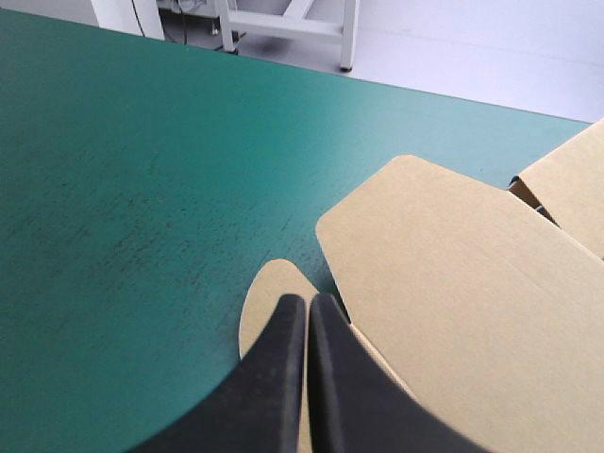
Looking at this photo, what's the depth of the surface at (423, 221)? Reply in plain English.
Its depth is about 41.9 cm.
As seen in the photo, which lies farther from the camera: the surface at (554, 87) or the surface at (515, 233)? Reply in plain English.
I think the surface at (554, 87).
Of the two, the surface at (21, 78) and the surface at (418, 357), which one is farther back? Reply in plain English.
The surface at (21, 78), it's more distant.
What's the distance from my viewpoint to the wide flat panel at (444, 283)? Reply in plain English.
Around 38.7 cm.
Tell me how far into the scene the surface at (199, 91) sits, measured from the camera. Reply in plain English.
Maybe 68.0 cm.
